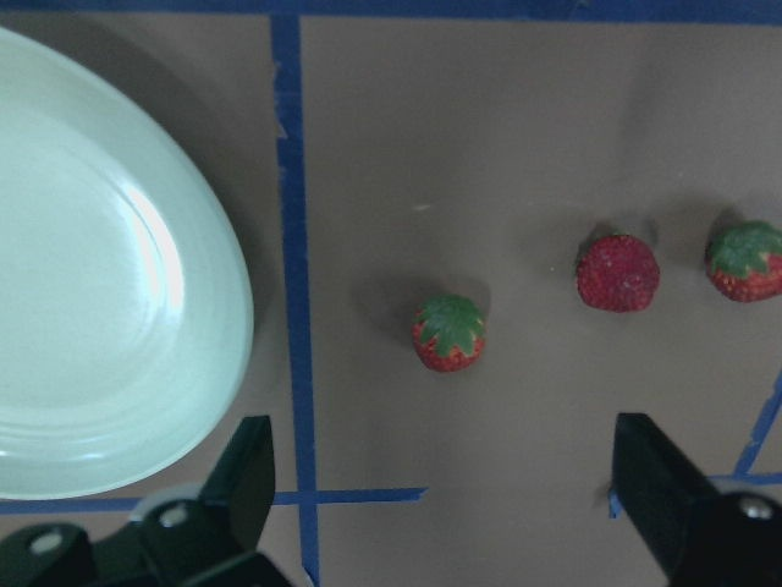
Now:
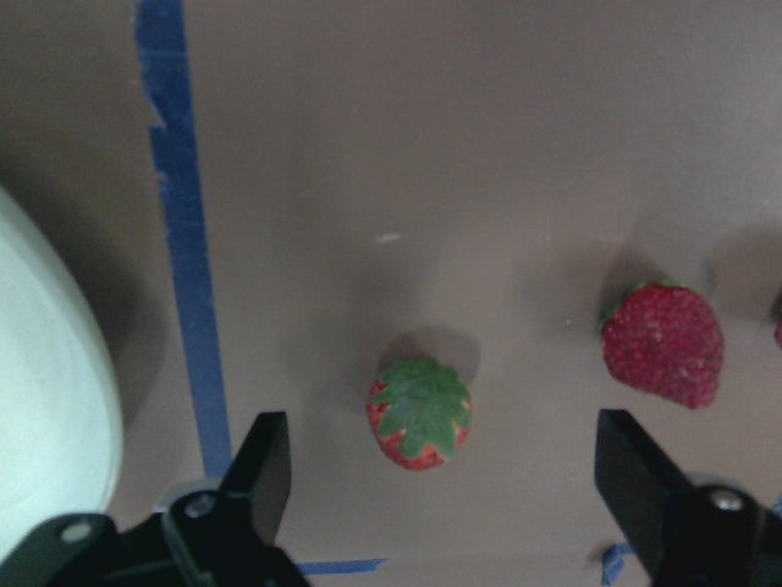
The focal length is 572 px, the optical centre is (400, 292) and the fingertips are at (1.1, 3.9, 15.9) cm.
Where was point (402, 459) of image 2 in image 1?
[437, 358]
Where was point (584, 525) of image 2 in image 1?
[586, 456]
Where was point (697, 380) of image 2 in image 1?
[635, 289]
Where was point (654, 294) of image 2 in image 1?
[607, 239]
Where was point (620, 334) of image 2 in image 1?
[585, 268]
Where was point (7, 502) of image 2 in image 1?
[157, 412]
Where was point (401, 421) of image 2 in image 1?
[434, 329]
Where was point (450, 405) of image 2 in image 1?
[468, 319]
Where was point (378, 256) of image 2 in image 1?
[416, 221]
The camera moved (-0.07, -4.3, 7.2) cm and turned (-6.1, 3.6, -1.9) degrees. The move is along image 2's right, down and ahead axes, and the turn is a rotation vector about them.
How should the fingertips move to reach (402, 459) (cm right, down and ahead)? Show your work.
Same point in image 1: (437, 358)
Lens distortion: small
Without the rotation = (437, 358) rotated by (6.1, -3.6, 1.9) degrees = (400, 297)
Shift in y = 297 - 459 = -162 px
Pixels from centre = 297 - 292 = 5 px
Depth = (focal length * move down - pixels from centre * move ahead) / shift = (572 * (-4.3) - 5 * 7.2) / (-162) = (-2459.6 - 36) / (-162) = -2495.6 / (-162) = 15.4 cm
Right of the camera = (x - centre x) * depth / focal length = (402 - 400) * 15.4 / 572 = 0.1 cm
Down from the camera = (y - centre y) * depth / focal length = (459 - 292) * 15.4 / 572 = 4.5 cm
Offset = (right, down, depth) - fingertips = (0.1, 4.5, 15.4) - (1.1, 3.9, 15.9) = (-1.0, 0.6, -0.5) cm
Between the fingers? yes
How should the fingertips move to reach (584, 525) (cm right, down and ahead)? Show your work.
Same point in image 1: (586, 456)
Lens distortion: small
Without the rotation = (586, 456) rotated by (6.1, -3.6, 1.9) degrees = (539, 395)
Shift in y = 395 - 525 = -130 px
Pixels from centre = 395 - 292 = 103 px
Depth = (focal length * move down - pixels from centre * move ahead) / shift = (572 * (-4.3) - 103 * 7.2) / (-130) = (-2459.6 - 741.6) / (-130) = -3201.2 / (-130) = 24.6 cm
Right of the camera = (x - centre x) * depth / focal length = (584 - 400) * 24.6 / 572 = 7.9 cm
Down from the camera = (y - centre y) * depth / focal length = (525 - 292) * 24.6 / 572 = 10.0 cm
Offset = (right, down, depth) - fingertips = (7.9, 10.0, 24.6) - (1.1, 3.9, 15.9) = (6.8, 6.1, 8.7) cm
Between the fingers? no
